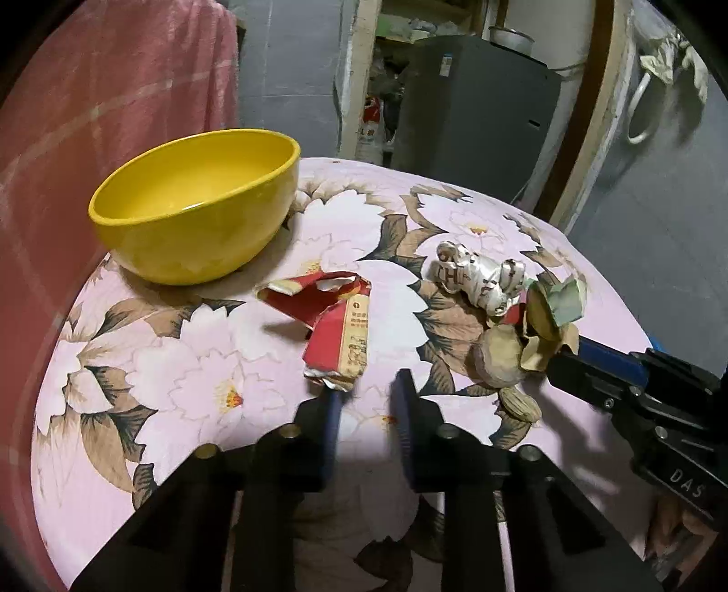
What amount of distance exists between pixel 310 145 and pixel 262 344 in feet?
1.703

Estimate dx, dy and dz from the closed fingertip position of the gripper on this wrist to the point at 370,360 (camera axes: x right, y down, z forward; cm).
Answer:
(0.3, -0.9, 0.2)

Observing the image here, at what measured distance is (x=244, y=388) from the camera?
11.0cm

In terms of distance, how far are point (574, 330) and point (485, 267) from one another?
2.39 inches

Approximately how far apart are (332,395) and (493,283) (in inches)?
3.97

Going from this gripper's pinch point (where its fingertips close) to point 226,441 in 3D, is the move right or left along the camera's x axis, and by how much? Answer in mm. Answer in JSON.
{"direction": "left", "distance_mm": 55}

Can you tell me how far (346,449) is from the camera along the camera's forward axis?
100 mm

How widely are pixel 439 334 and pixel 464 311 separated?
2.2 centimetres

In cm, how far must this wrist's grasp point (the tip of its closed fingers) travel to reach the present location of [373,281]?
5.7

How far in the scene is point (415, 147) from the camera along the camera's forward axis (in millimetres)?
1039

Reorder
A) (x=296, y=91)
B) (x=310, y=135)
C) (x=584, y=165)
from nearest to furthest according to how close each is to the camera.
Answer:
(x=296, y=91) → (x=310, y=135) → (x=584, y=165)

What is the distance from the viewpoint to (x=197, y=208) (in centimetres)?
9.3

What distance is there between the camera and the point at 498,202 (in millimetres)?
247

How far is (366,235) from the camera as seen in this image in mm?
176

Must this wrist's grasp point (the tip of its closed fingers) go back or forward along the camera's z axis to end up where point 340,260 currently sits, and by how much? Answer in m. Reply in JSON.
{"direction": "forward", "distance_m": 0.034}

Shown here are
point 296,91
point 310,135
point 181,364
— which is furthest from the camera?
point 310,135

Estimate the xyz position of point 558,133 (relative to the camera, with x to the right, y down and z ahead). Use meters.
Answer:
(0.777, -0.698, 0.757)

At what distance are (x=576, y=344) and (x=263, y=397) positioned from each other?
0.490 ft

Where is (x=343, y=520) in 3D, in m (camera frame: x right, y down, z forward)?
(-0.008, 0.075, 0.077)

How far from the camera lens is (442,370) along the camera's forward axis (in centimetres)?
13.4

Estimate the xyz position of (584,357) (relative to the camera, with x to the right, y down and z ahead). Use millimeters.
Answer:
(113, 26, 110)

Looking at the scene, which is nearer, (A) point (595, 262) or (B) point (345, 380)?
(B) point (345, 380)

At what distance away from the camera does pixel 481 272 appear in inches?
5.52

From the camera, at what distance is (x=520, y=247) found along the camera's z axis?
183 millimetres

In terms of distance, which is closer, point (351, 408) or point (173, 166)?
point (351, 408)

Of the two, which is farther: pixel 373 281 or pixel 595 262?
pixel 595 262

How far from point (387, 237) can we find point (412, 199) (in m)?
0.043
